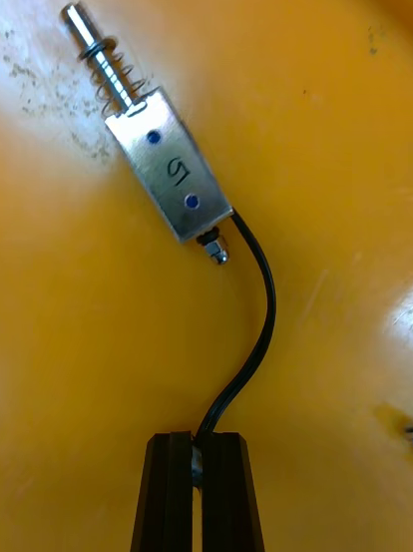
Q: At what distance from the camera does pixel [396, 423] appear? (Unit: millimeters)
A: approximately 120 millimeters
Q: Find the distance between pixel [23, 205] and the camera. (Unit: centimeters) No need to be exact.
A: approximately 9 centimeters
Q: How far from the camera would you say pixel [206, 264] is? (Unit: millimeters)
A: approximately 101 millimeters
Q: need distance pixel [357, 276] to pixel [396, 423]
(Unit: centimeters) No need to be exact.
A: approximately 5 centimeters
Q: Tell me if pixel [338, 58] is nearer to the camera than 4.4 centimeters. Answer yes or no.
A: no
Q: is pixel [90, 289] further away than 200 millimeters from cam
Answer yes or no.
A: no
